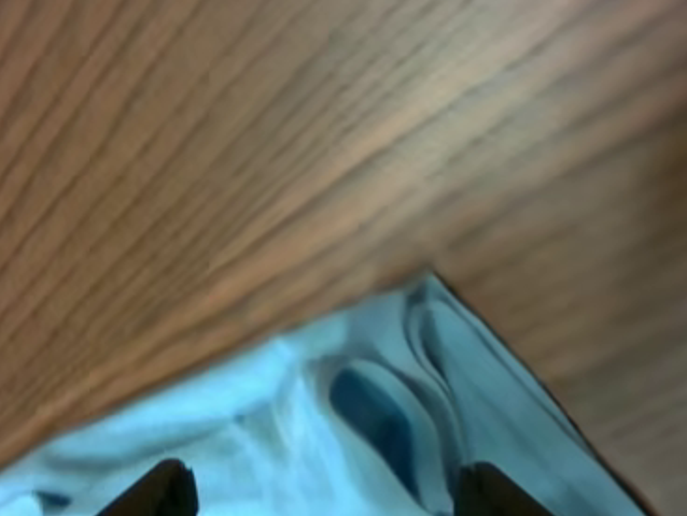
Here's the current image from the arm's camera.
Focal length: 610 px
<question>So is point (654, 425) further from the camera than 18cm, would you say? True or false?</question>
<answer>false</answer>
<question>What is the distance between the camera and point (92, 182), in cm? Round it.</question>
<answer>17cm</answer>
<question>Range to point (28, 176), in cm? Round it.</question>
<answer>18cm</answer>
<question>For point (536, 412) and point (114, 350), whose distance to the camera is larger?</question>
<answer>point (114, 350)</answer>
<question>In the actual world, point (536, 412) is how far from point (527, 273), in cm? Round it.</question>
<answer>3cm</answer>
